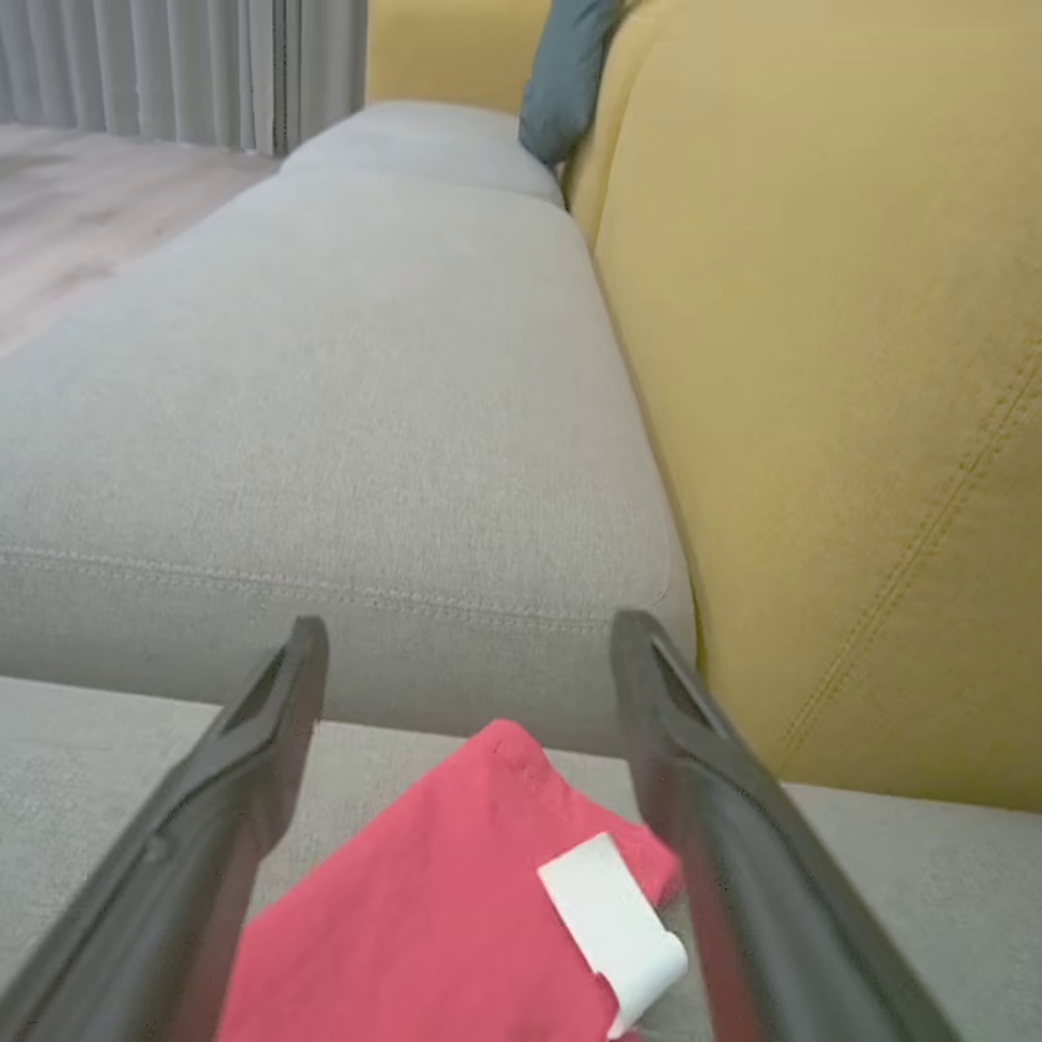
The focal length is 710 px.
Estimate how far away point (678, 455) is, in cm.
57.8
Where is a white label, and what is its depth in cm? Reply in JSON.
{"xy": [608, 913], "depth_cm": 21.2}
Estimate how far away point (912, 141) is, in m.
0.334
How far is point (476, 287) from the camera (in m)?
0.759
